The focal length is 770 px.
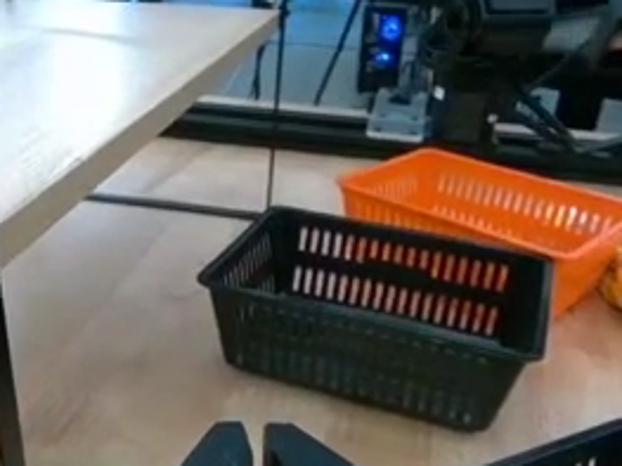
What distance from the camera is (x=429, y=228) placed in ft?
1.575

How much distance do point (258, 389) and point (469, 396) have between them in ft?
0.329

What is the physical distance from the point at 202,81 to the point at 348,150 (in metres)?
0.404

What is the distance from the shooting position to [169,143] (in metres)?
0.745

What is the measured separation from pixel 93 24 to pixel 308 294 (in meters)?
0.205

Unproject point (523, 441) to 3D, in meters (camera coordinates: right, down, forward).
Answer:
(0.097, 0.097, 0.367)

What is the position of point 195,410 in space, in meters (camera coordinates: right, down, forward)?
(-0.056, 0.085, 0.360)

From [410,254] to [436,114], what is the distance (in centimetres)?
32.1

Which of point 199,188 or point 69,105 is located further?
point 199,188

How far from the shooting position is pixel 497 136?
0.794 m

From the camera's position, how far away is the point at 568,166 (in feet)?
2.440

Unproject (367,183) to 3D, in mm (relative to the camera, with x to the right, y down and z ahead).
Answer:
(36, -32, 533)

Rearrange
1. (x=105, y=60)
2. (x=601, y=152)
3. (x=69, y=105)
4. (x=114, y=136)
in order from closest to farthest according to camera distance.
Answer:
(x=114, y=136)
(x=69, y=105)
(x=105, y=60)
(x=601, y=152)

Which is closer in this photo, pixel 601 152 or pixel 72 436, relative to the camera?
pixel 72 436

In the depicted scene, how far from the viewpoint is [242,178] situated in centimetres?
66.7

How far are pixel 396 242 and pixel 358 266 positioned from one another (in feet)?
0.083

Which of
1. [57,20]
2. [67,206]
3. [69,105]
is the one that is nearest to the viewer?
[67,206]

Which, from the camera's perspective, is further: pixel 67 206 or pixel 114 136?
pixel 114 136

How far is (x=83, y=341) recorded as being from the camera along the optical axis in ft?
1.330

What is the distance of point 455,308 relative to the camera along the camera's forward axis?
0.444 metres

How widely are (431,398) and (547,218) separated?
227 mm

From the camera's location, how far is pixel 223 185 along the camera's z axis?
2.118ft

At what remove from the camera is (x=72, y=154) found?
232mm
